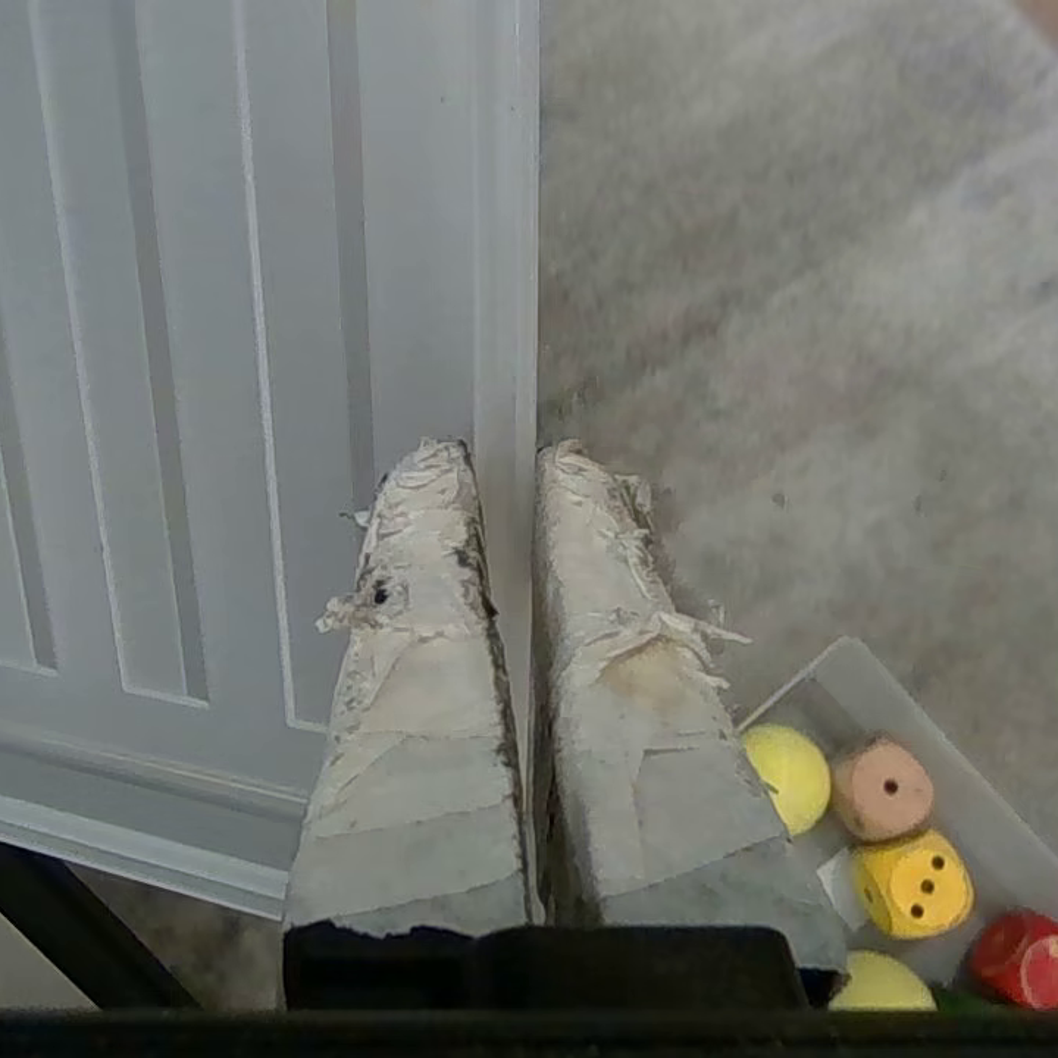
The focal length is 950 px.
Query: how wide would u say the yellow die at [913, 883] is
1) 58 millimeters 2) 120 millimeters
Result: 1
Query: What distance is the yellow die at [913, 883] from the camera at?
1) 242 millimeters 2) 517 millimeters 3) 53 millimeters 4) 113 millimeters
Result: 2
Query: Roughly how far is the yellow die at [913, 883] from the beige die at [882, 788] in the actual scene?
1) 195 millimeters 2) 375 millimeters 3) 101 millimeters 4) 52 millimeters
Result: 4
